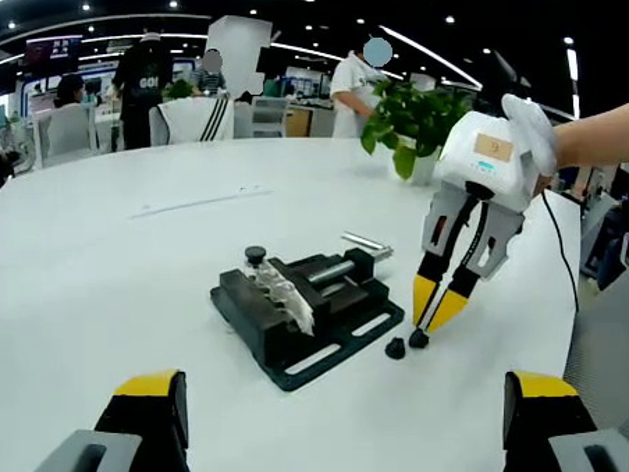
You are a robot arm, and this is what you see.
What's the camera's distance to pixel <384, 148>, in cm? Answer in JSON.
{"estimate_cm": 138.4}
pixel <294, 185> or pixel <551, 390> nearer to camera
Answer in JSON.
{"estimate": "pixel <551, 390>"}
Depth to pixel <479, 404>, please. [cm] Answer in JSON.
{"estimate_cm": 18.7}
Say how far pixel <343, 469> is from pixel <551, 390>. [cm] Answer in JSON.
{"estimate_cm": 13.9}
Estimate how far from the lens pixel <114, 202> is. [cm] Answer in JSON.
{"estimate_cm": 47.8}
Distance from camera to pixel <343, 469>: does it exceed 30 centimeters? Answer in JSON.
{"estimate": false}
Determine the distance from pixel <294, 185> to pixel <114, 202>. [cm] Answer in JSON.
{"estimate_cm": 39.0}
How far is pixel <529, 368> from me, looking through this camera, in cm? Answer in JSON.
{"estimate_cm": 22.0}
